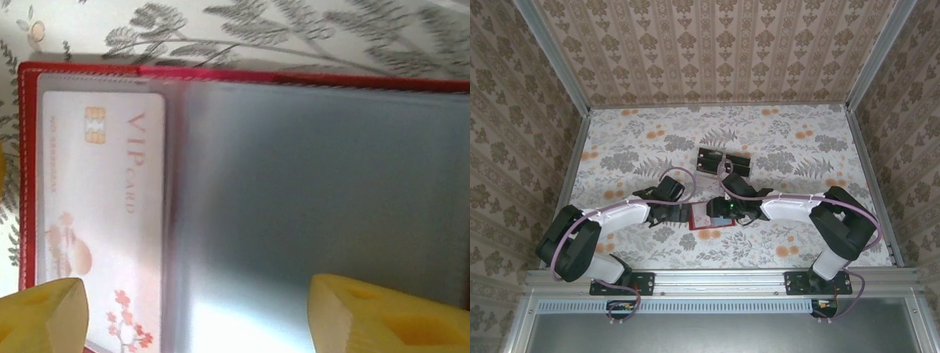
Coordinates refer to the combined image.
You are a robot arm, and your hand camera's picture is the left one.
<question>How far should the end effector advance along its axis to be level with the holder seen at x=272, y=79 in millimetres? Number only.</question>
<answer>31</answer>
<question>what's the in-plane offset to the holder seen at x=272, y=79 from the tool tip's line
(Unit: millimetres) Number only. Use signs: + is right and up.</question>
<answer>(20, 43)</answer>
<question>What depth does the camera see the pale pinkish-white credit card seen at x=105, y=204 at in millimetres? Number only.</question>
<answer>133</answer>
